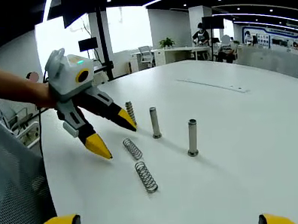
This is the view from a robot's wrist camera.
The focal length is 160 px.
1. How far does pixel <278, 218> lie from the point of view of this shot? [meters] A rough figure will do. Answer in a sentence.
The camera sees pixel <278, 218> at a depth of 0.06 m.
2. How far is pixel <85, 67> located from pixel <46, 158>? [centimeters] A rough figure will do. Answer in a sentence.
A string stretched from pixel <85, 67> to pixel <46, 158> would measure 23 cm.
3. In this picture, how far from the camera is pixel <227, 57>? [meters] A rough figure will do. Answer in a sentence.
Pixel <227, 57> appears at a camera distance of 3.89 m.
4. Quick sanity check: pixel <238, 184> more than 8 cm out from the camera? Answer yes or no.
yes
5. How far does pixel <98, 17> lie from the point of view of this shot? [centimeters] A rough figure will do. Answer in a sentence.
From the lens, pixel <98, 17> is about 98 cm away.
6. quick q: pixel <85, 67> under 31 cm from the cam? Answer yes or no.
yes
